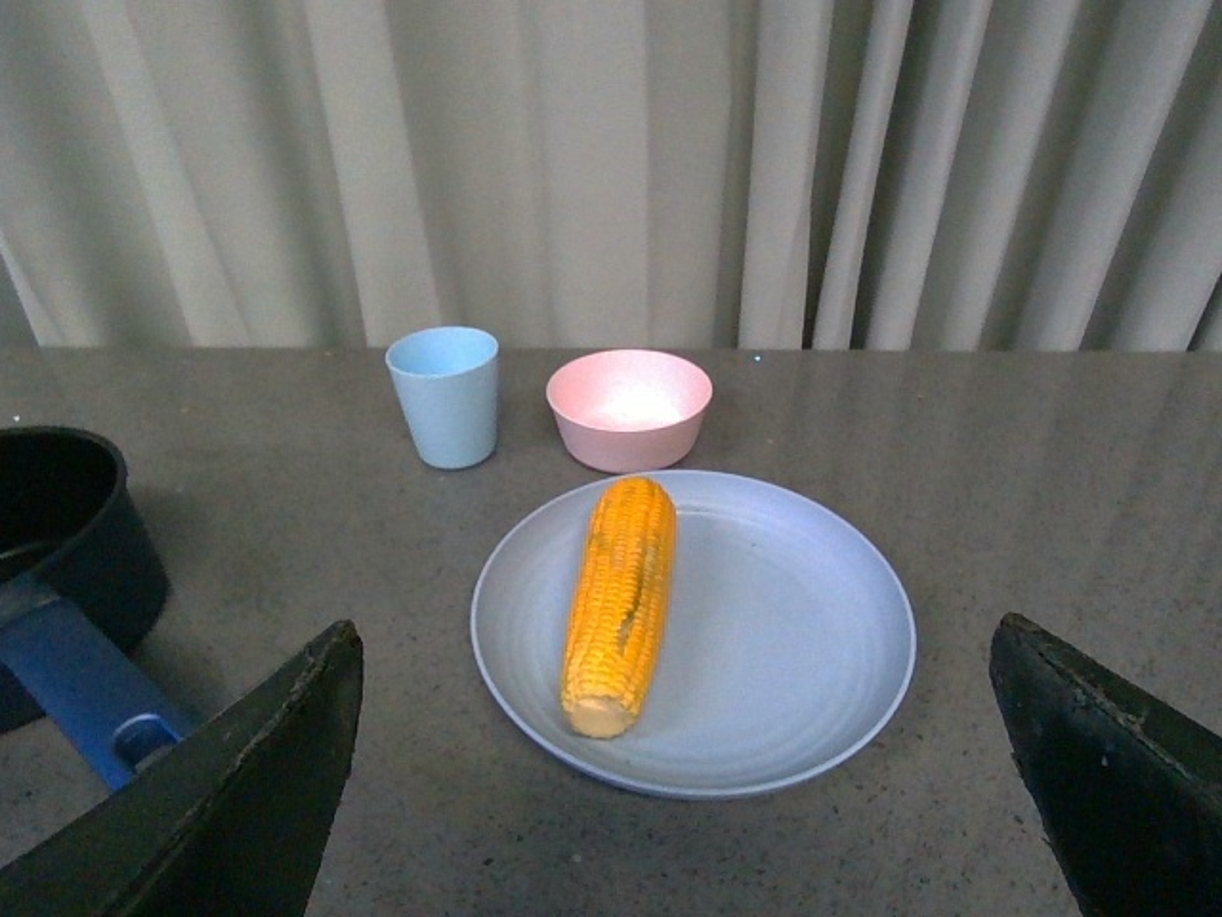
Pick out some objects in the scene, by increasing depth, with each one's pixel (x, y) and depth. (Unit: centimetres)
- yellow corn cob: [621, 597], 37.0 cm
- white plate: [789, 644], 40.1 cm
- black pot: [69, 522], 47.4 cm
- light blue cup: [445, 379], 50.2 cm
- pink bowl: [617, 411], 60.9 cm
- gray curtain: [879, 174], 63.2 cm

